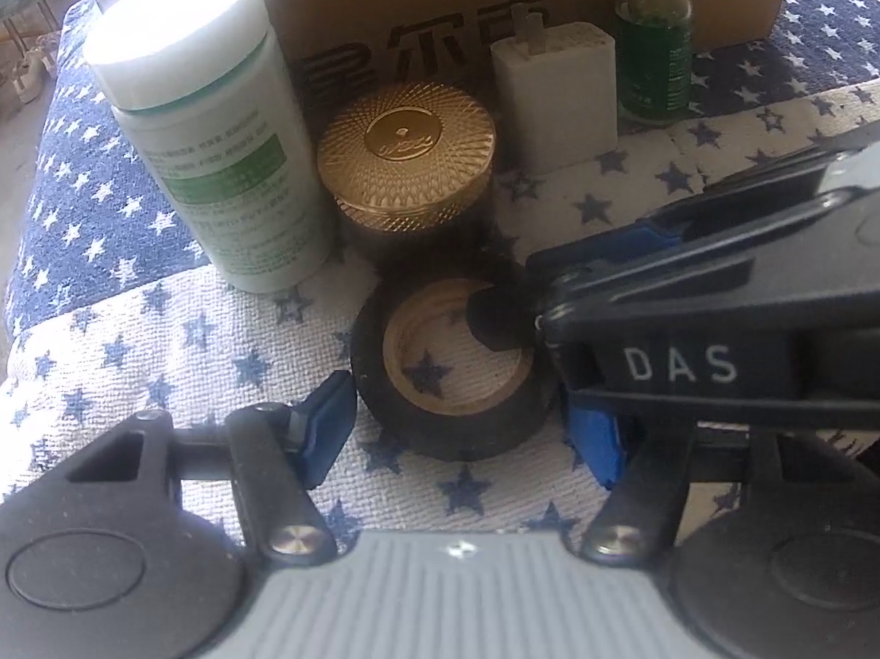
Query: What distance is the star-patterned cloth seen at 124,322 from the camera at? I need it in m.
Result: 0.192m
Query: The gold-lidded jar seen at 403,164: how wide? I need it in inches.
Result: 2.1in
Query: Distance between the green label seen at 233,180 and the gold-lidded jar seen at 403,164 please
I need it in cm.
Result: 5.2cm
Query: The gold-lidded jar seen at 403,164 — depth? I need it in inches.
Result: 6.5in
